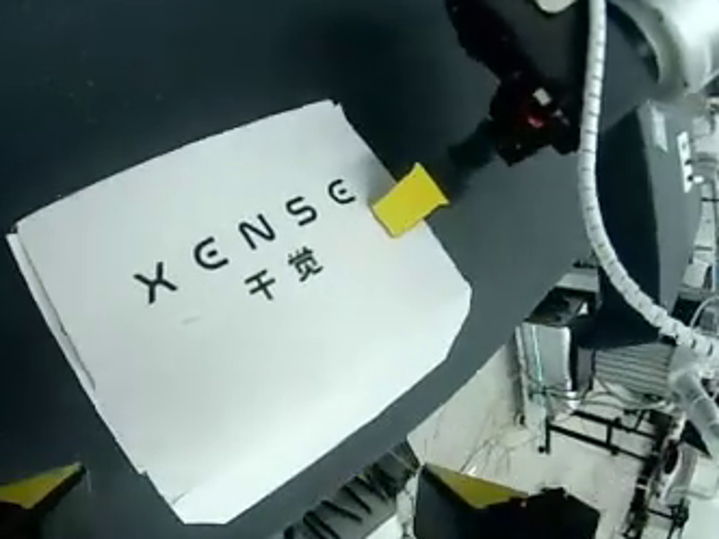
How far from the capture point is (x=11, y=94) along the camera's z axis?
0.181 m

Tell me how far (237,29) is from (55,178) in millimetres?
154

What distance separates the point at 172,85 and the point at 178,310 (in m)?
0.150

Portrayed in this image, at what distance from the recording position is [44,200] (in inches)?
7.80

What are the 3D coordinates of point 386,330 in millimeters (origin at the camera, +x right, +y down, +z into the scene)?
(13, 28, 215)

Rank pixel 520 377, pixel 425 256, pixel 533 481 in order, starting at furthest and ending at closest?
pixel 533 481, pixel 520 377, pixel 425 256

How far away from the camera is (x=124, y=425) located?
0.149 meters

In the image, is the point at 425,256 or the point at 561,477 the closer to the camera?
the point at 425,256

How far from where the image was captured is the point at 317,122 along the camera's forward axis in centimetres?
25.1

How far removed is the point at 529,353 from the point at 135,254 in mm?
1797

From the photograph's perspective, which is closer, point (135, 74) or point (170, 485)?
point (170, 485)

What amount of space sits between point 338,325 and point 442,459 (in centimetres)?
164.7

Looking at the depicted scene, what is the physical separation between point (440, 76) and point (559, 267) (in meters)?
0.299

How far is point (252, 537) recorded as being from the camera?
0.288m

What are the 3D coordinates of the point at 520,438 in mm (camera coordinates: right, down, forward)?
(828, 789, 2045)

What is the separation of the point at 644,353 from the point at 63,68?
6.814ft

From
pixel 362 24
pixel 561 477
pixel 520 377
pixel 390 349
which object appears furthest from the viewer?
pixel 561 477

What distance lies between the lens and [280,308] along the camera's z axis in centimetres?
19.5

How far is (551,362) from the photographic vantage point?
168.5 centimetres

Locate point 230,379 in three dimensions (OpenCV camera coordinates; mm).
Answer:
(-51, 44, 174)

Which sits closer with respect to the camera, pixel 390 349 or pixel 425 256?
pixel 390 349

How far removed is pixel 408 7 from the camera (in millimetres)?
371

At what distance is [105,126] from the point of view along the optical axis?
0.218 m
